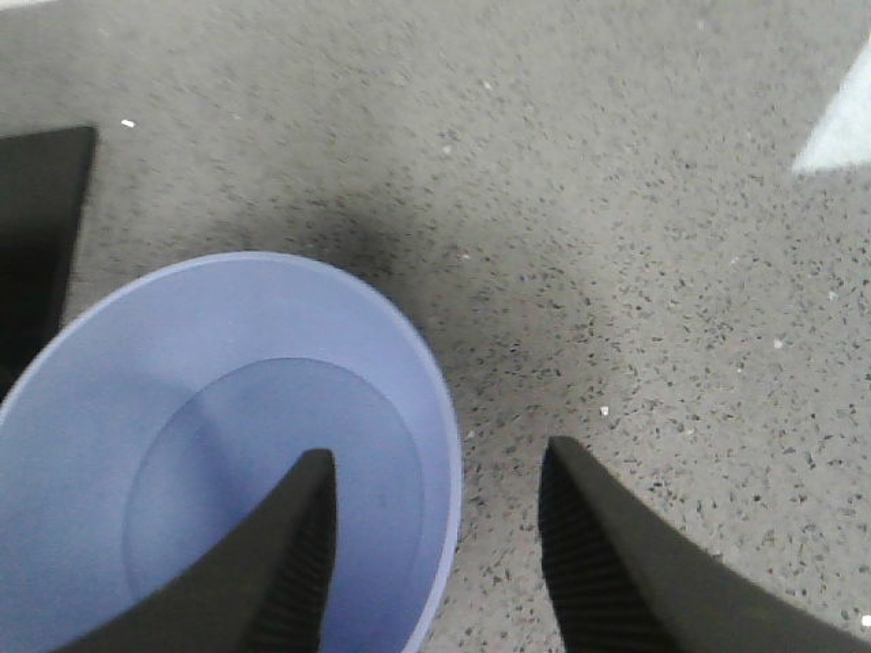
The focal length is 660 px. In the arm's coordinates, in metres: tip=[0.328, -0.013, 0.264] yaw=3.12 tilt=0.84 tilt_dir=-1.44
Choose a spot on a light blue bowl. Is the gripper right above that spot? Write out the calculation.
Light blue bowl: pixel (161, 415)
Spot straight below the gripper: (510, 569)
Gap right in the picture ≈ -0.128 m
Gap up in the picture ≈ 0.059 m
Picture right, in the arm's axes = (cos(yaw), sin(yaw)) = (cos(3.12), sin(3.12)) = (-1.000, 0.022)
Picture up, in the arm's axes = (-sin(yaw), cos(yaw)) = (-0.022, -1.000)
Move = gap right * picture right + gap up * picture up = -0.128 * (-1.000, 0.022) + 0.059 * (-0.022, -1.000) = (0.127, -0.062) m
Target = tip + move = (0.328, -0.013) + (0.127, -0.062) = (0.455, -0.075) m
Distance to move = sqrt(0.127^2 + (-0.062)^2) = 0.141 m
Lined up (within 0.02 m)? 0.141 >= 0.02, so no
